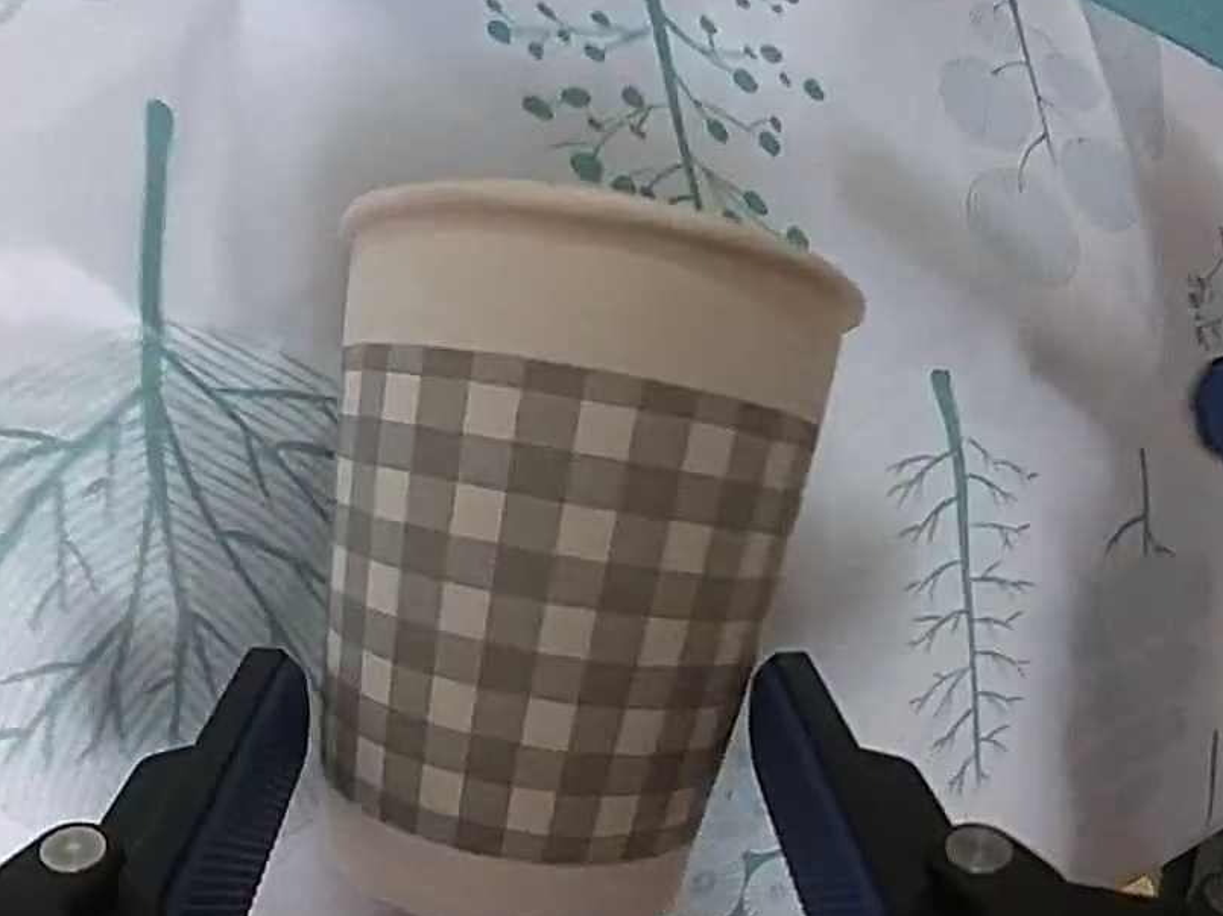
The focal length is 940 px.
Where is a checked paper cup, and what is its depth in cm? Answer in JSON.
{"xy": [585, 388], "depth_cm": 9.7}
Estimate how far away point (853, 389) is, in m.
0.193
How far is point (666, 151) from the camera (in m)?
0.186
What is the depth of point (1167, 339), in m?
0.240
